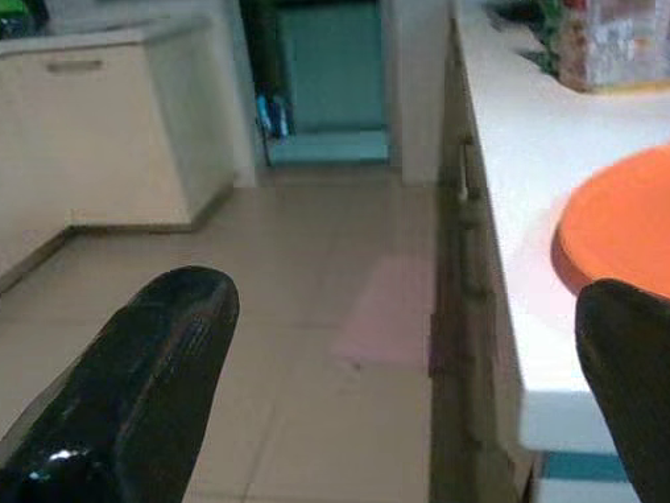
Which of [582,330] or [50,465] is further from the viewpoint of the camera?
[582,330]

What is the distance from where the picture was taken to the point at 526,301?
0.252 m

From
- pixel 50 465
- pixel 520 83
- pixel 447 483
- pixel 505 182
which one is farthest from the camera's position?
pixel 447 483

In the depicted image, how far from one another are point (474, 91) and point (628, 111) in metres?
0.172

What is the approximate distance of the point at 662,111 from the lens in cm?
46.9

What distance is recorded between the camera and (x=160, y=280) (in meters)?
0.092

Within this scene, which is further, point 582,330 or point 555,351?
point 555,351

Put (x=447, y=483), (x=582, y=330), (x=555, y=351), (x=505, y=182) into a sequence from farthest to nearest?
(x=447, y=483)
(x=505, y=182)
(x=555, y=351)
(x=582, y=330)

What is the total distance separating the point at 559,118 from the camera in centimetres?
48.4

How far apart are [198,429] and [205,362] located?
0.034 feet

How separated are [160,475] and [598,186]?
30.8 cm

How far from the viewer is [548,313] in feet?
0.787

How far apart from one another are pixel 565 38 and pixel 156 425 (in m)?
0.613

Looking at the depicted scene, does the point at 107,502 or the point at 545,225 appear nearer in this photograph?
the point at 107,502

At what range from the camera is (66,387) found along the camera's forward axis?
6.6 cm

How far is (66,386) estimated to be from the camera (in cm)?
6.6

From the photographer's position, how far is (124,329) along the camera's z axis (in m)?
0.075

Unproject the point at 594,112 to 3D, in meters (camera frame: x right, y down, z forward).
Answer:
(0.241, -0.129, 0.484)

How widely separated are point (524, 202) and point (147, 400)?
0.314 m

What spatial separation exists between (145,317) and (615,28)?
564 millimetres

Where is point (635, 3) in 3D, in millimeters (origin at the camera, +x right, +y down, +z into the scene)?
(283, -234, 487)

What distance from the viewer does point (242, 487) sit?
1082 millimetres

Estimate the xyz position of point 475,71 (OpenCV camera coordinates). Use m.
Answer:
(0.181, -0.230, 0.678)
